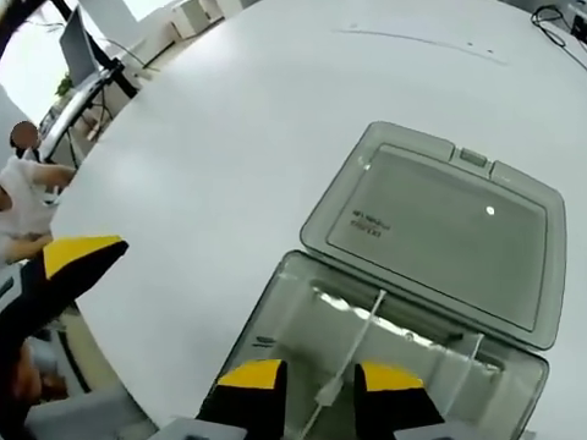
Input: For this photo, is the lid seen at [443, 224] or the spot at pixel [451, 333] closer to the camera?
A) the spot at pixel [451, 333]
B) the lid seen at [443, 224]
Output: A
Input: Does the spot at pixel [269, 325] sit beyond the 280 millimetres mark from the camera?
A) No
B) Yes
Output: A
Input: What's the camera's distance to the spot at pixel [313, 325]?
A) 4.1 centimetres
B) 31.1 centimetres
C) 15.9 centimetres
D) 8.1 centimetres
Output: C
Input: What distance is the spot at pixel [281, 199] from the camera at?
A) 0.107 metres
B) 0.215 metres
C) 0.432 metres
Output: B
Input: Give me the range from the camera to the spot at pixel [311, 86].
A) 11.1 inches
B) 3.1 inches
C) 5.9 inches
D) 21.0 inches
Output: A
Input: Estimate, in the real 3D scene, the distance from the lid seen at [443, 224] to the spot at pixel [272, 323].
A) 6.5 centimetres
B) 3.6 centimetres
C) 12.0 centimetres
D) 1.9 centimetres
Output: C
